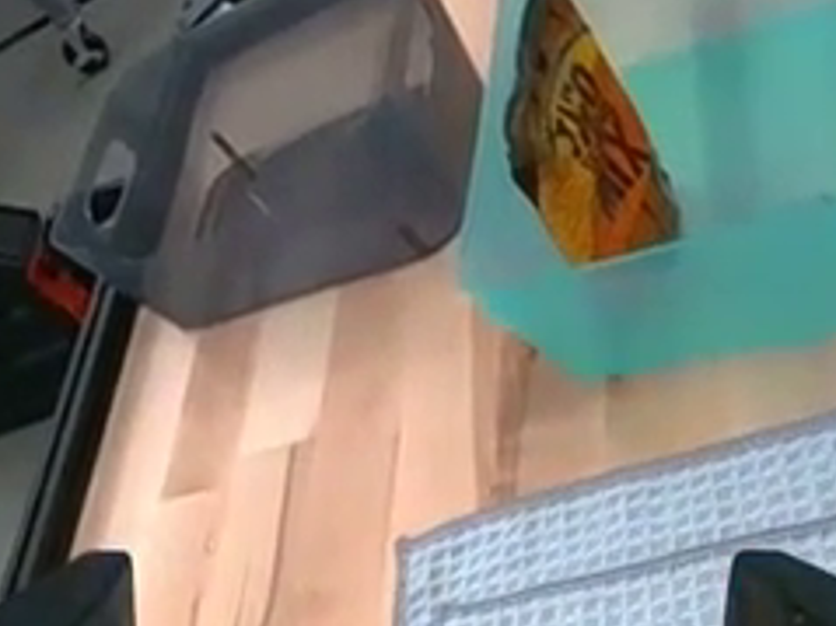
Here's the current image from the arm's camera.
**teleop here, will the container near <278, 106> fit between the pads at 40 cm open? Yes or no?**
yes

**I want to know how far the container near <278, 106> is from the camera.**
Close to 63.1 cm.

